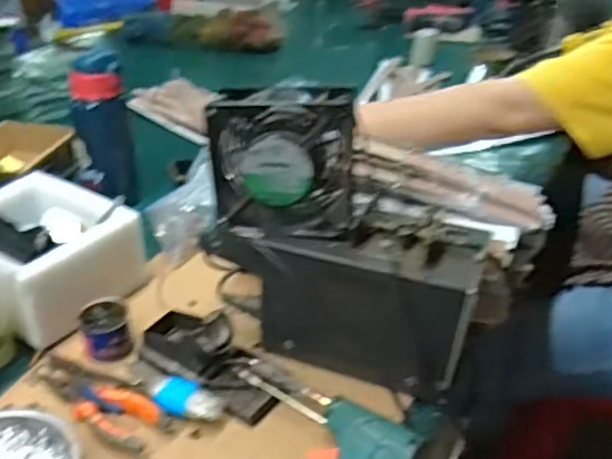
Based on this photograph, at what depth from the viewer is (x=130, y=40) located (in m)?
1.757

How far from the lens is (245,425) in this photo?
0.571m

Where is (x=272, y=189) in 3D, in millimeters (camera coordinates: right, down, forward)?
(-33, -32, 576)

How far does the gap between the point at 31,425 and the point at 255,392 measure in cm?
20.8

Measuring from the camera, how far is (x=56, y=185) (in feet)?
2.636

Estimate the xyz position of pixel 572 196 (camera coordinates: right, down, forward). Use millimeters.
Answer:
(453, -46, 1249)

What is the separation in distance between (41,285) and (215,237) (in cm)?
19.0

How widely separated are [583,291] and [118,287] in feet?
2.336

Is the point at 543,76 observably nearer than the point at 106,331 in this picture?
No

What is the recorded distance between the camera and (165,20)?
5.754 ft

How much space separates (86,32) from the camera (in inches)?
69.03

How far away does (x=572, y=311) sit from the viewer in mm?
1028

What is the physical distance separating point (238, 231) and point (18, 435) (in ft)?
0.885

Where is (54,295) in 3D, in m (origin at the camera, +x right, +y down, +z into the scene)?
(-0.264, 0.068, 0.643)

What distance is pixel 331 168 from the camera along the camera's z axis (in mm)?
599

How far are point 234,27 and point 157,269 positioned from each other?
95.6 cm

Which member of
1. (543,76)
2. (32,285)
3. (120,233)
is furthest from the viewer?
(543,76)

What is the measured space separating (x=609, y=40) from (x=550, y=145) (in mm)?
244

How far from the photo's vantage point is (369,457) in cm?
50.6

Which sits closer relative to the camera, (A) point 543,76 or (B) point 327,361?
(B) point 327,361

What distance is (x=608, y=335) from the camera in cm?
101.6

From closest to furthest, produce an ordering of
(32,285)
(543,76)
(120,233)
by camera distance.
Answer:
(32,285)
(120,233)
(543,76)
